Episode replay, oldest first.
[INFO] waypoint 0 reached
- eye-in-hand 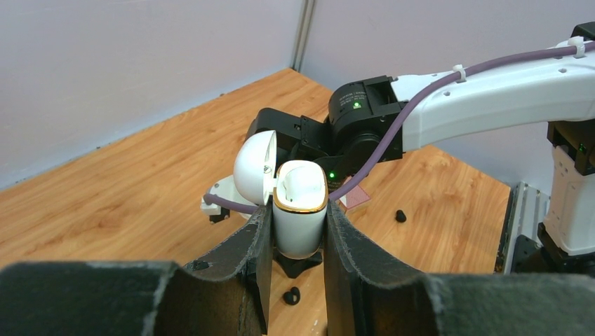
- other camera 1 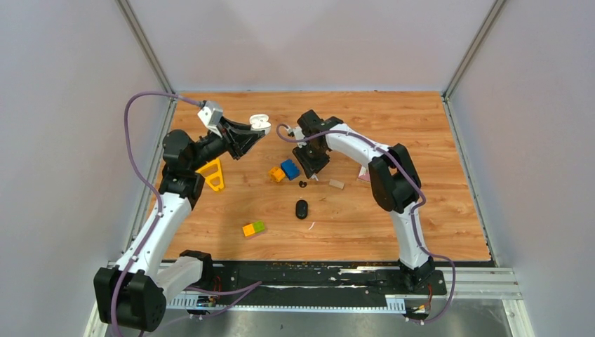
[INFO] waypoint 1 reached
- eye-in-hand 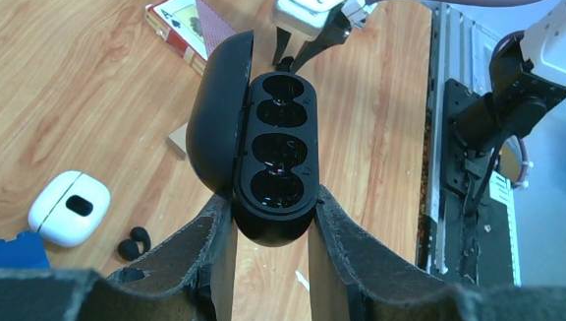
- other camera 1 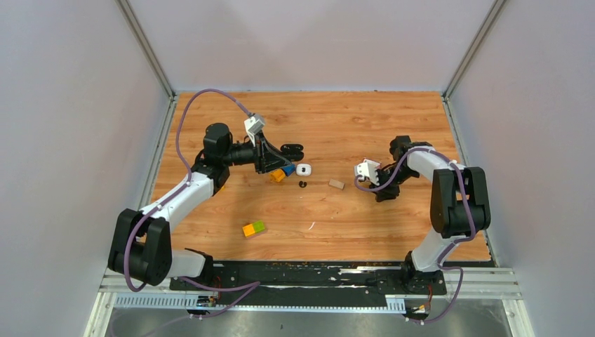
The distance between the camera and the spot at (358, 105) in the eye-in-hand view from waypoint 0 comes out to 28.1 cm.
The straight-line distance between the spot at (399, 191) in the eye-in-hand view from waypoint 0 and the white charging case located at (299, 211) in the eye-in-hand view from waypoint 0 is 57.7 cm.
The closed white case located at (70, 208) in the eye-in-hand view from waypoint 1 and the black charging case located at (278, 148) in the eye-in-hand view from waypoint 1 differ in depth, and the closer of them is the black charging case.
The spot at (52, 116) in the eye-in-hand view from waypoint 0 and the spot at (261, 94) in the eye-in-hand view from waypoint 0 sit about 45.4 cm from each other.
